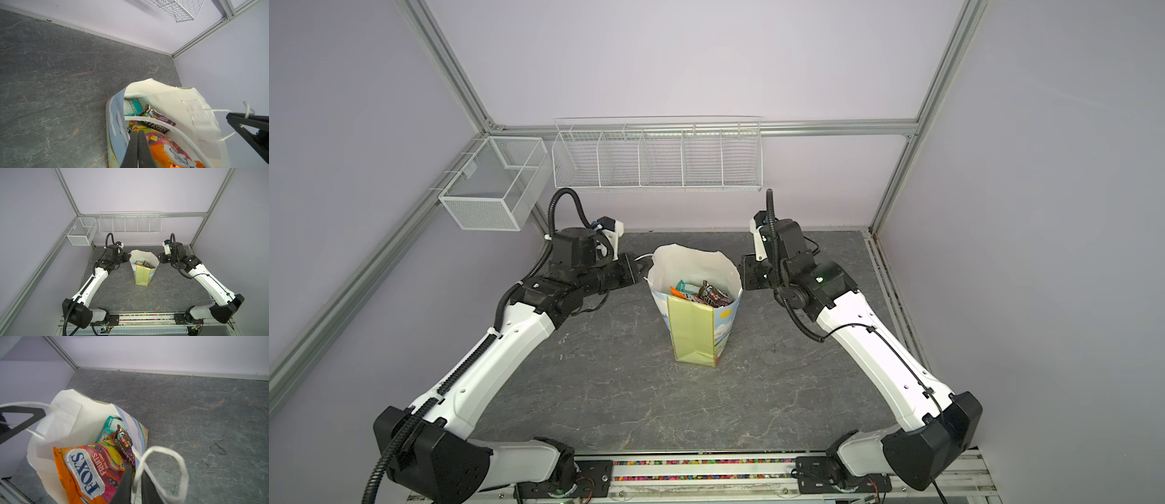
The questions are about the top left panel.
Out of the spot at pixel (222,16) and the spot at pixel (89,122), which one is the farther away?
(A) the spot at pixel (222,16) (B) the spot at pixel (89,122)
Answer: A
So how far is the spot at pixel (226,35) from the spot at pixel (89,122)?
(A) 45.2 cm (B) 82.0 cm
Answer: B
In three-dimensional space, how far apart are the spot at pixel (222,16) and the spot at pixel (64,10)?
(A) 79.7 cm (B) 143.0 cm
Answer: A
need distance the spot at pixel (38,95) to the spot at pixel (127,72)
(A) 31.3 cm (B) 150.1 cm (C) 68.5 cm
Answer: A
